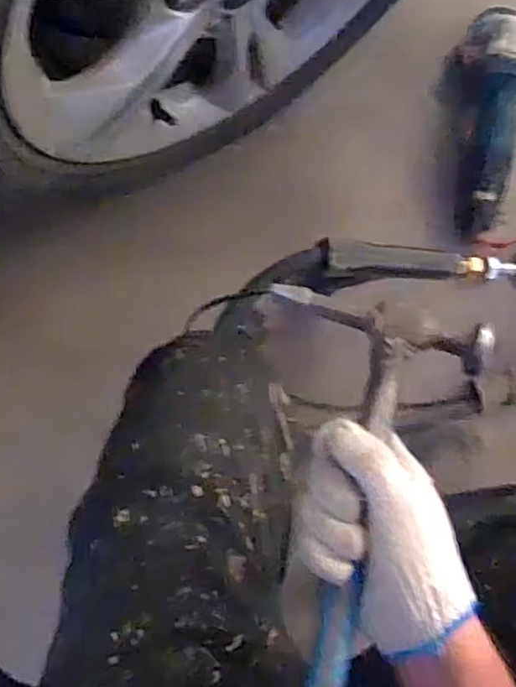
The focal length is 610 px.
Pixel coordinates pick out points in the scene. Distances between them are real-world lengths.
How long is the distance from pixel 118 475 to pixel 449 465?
0.442 meters

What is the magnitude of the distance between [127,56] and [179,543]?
15.27 inches

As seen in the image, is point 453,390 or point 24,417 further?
point 24,417

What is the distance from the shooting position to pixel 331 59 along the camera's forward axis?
27.54 inches

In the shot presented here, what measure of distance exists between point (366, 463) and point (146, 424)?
0.752 feet

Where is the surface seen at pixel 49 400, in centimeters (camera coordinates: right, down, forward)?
(-30.1, 8.3, 90.8)

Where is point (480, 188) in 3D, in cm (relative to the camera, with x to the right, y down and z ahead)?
(27.3, -19.0, 73.7)

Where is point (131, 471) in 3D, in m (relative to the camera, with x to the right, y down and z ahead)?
(-0.102, 0.104, 0.499)

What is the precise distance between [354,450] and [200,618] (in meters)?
0.216

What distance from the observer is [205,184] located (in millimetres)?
818

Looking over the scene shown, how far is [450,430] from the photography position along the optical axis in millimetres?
766

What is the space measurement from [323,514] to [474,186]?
540 millimetres

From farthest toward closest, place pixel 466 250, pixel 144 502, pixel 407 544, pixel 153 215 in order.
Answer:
pixel 153 215 → pixel 466 250 → pixel 144 502 → pixel 407 544

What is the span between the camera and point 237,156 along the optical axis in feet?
2.575

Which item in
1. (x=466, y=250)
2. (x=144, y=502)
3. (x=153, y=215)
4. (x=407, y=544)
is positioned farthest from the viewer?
(x=153, y=215)

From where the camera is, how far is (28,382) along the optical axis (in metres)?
0.890

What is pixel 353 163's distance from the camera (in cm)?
78.4

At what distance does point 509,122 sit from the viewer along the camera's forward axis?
70.4cm

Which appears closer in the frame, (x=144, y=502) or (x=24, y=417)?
(x=144, y=502)

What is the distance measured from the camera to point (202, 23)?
0.508 metres

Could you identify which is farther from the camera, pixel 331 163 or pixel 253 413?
pixel 331 163

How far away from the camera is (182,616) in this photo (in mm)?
463

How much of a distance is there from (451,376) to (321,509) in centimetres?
47.2
